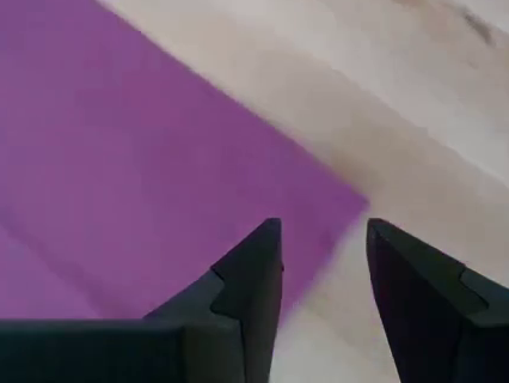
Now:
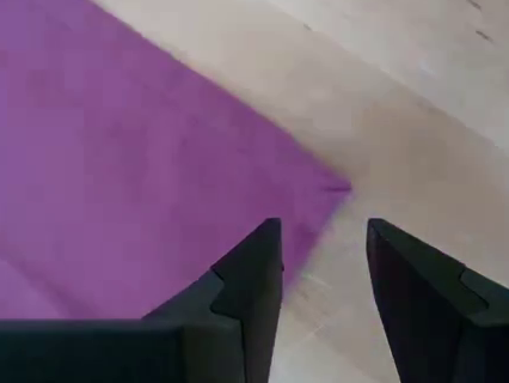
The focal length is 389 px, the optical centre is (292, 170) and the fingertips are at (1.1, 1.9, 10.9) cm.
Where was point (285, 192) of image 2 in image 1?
[307, 203]
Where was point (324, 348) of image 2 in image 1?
[338, 342]
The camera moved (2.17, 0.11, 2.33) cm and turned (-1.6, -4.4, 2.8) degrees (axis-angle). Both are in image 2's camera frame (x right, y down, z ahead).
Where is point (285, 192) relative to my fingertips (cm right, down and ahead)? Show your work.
Match in image 1: (307, 203)
Lens distortion: small
Corrected for the turn = (307, 203) rotated by (1.6, 4.4, -2.8) degrees = (338, 191)
Parallax in x = 338 - 285 = 53 px
Pixels from centre = 338 - 292 = 46 px
Depth = (focal length * move right - pixels from centre * move ahead) / parallax = (389 * 2.17 - 46 * 2.33) / 53 = (844.13 - 107.18) / 53 = 736.95 / 53 = 13.9 cm
Right of the camera = (x - centre x) * depth / focal length = (285 - 292) * 13.9 / 389 = -0.3 cm
Down from the camera = (y - centre y) * depth / focal length = (192 - 170) * 13.9 / 389 = 0.8 cm
From the fingertips = (right, down, depth) - fingertips = (-0.3, 0.8, 13.9) - (1.1, 1.9, 10.9) = (-1.4, -1.1, 3.0) cm
Between the fingers? no
